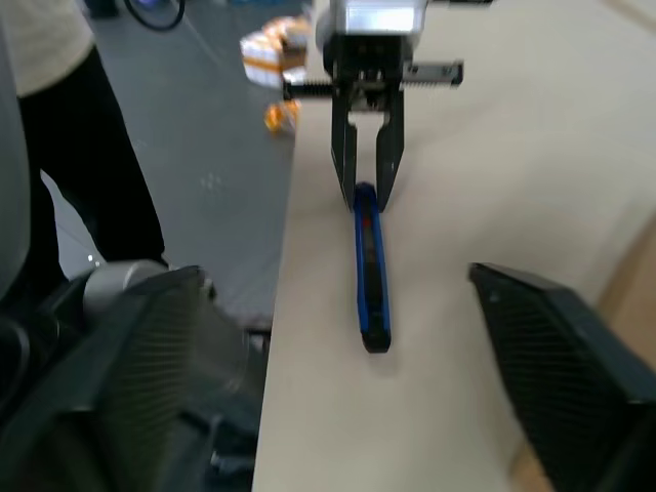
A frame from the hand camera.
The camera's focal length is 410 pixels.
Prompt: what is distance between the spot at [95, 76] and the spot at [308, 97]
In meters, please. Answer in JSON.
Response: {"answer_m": 0.527}

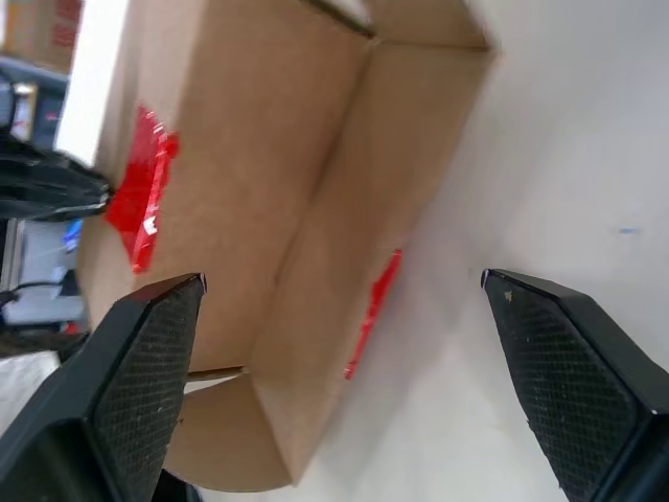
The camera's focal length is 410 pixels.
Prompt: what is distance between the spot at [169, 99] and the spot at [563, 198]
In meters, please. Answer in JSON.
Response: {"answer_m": 0.102}

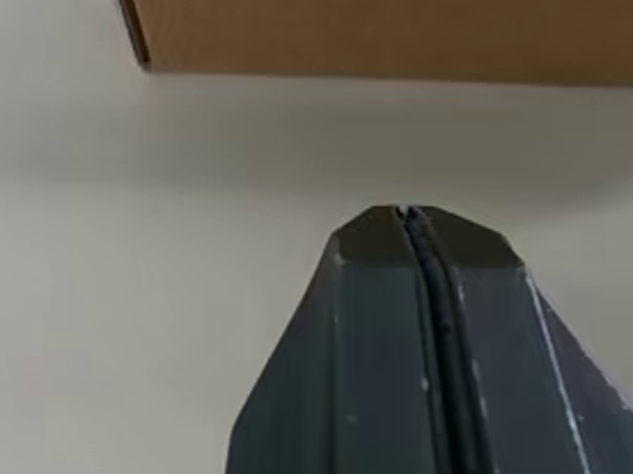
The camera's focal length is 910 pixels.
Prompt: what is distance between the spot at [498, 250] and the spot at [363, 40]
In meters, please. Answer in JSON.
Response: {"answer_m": 0.115}

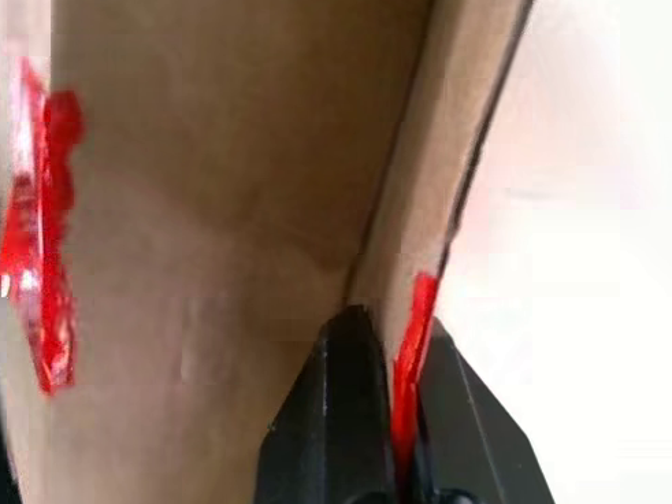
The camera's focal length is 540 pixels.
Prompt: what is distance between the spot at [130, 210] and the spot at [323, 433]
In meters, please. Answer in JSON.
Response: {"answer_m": 0.041}

